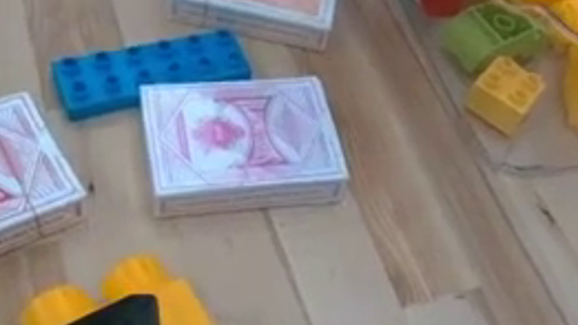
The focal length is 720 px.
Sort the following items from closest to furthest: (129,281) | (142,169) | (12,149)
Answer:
(129,281) → (12,149) → (142,169)

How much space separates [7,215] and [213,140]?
9.6 centimetres

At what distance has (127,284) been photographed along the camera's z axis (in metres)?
0.290

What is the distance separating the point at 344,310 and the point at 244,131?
3.89 inches

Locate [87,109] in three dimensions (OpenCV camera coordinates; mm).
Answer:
(-97, -25, 363)

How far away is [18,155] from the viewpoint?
0.326m

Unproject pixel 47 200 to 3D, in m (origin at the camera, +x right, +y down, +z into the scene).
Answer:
(-0.101, 0.016, 0.315)

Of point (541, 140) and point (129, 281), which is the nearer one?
point (129, 281)

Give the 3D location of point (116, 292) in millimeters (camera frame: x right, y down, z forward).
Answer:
(-68, 52, 290)

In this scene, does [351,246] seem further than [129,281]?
Yes

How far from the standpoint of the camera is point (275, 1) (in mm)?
413

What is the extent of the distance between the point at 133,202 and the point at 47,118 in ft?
0.210

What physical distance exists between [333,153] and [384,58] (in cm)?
9.9

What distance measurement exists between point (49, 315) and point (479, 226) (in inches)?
8.25

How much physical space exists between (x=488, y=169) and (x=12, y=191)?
0.783ft

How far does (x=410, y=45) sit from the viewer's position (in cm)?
43.9

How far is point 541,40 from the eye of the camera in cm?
32.9

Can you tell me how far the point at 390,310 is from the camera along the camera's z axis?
0.330 meters

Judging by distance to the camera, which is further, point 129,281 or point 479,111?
point 479,111

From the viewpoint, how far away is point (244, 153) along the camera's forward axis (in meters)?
0.347

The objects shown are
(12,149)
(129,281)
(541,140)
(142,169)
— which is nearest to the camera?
(129,281)

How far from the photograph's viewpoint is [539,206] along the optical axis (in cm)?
38.0

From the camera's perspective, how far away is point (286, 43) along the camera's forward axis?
420 mm
